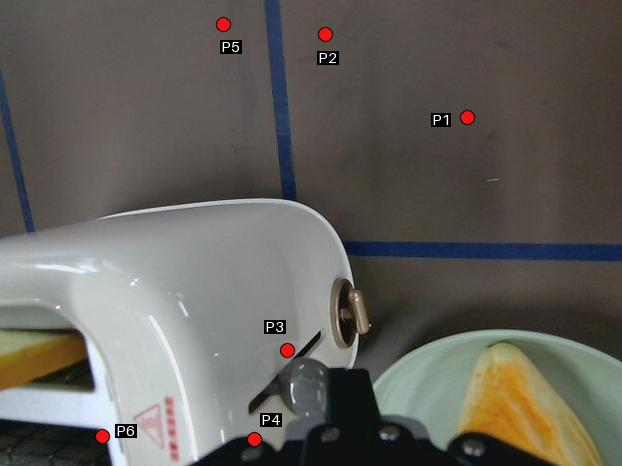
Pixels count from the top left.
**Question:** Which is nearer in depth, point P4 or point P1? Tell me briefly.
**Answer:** Should be point P4.

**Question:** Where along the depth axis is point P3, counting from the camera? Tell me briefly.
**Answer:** 0.186 metres or so.

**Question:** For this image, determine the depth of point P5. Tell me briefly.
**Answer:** 0.286 metres or so.

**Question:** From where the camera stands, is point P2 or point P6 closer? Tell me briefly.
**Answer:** Point P6.

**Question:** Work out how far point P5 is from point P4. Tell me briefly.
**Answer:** Approximately 0.258 metres.

